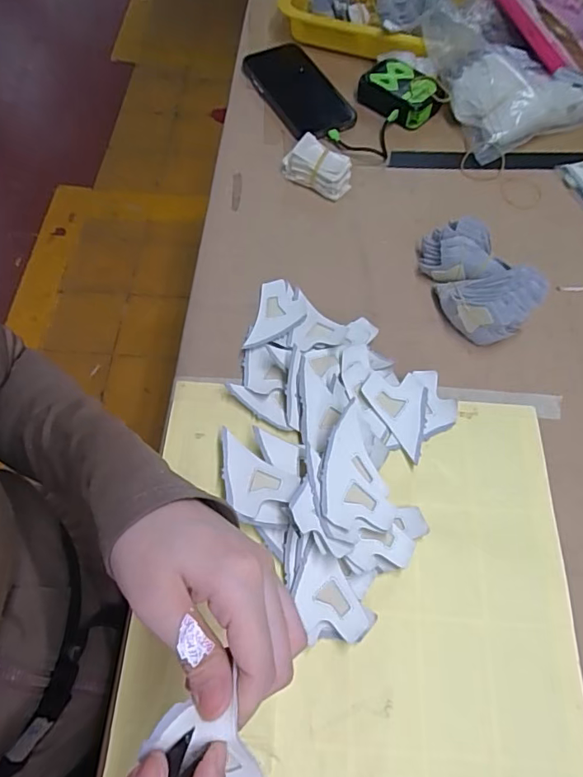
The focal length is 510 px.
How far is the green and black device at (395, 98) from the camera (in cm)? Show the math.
Edges: (364, 73), (435, 114)
Physical size ≈ 9.8 cm
Apparent size = sqrt((435 - 364)^2 + (114 - 73)^2) = 82 px
Depth = focal length * physical size / apparent size = 510 * 9.8 / 82 = 61.0 cm
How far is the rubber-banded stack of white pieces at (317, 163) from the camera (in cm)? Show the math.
Edges: (289, 151), (349, 189)
Physical size ≈ 7.7 cm
Apparent size = sqrt((349 - 289)^2 + (189 - 151)^2) = 71 px
Depth = focal length * physical size / apparent size = 510 * 7.7 / 71 = 55.3 cm
